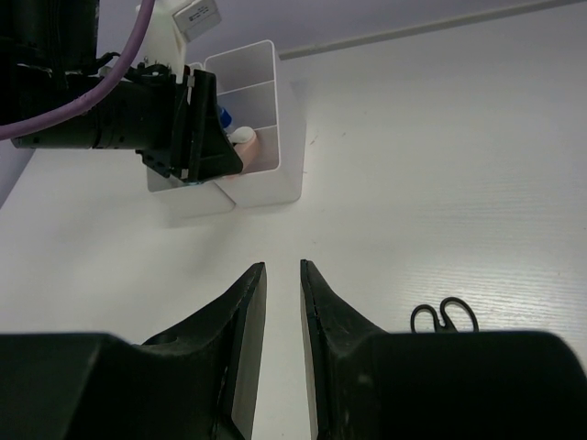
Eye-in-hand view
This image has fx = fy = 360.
With respect to the gripper tips, the lateral displacement of the white six-compartment organizer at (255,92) is 41 mm to the left.
The gripper's remaining advance to be level with the white six-compartment organizer is 320 mm.
